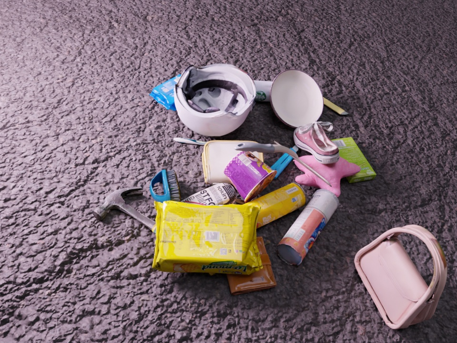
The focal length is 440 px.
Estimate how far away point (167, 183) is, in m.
1.052
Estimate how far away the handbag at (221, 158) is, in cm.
117.3
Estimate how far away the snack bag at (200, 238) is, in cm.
96.6
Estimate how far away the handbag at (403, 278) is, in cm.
94.4
